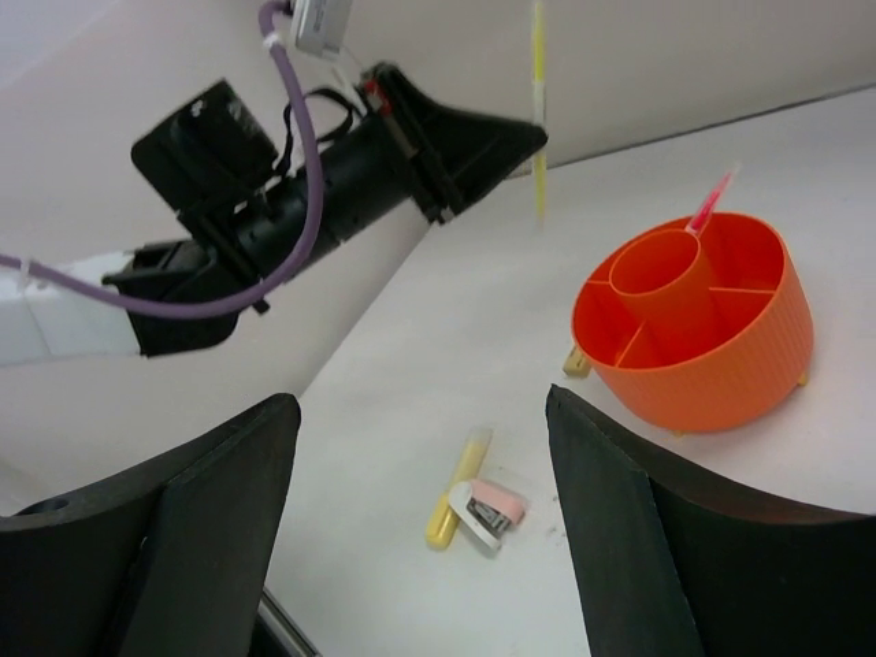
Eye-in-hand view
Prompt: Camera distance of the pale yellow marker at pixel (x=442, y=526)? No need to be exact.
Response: About 465 millimetres.

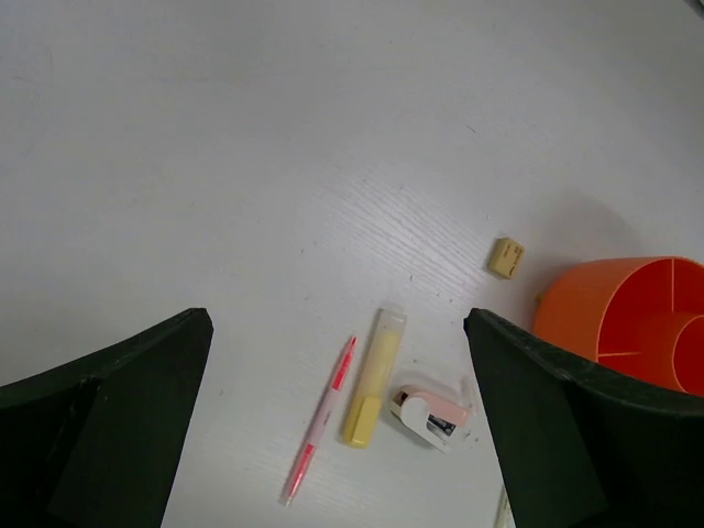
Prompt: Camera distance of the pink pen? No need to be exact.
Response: About 353 millimetres.

